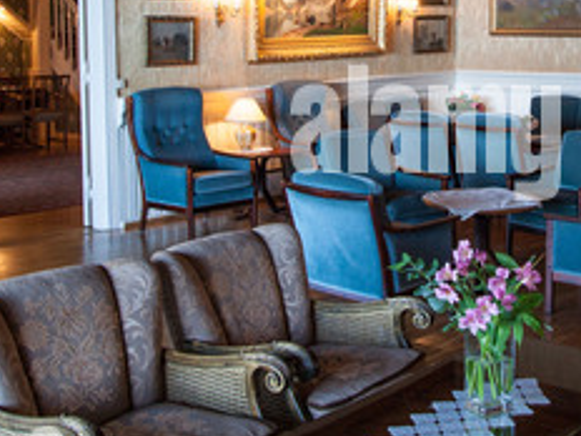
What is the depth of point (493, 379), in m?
3.441
